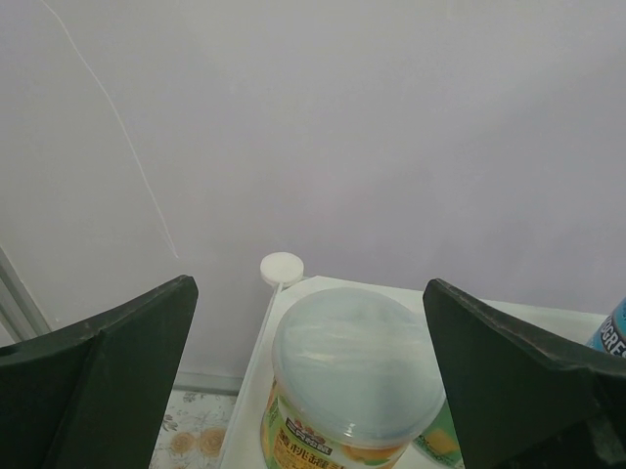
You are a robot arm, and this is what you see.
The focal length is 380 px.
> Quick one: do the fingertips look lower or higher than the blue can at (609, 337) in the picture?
higher
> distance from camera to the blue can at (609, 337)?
18.4 centimeters
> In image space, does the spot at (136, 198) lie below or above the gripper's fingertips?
above
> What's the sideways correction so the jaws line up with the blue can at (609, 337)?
14.7 centimeters right
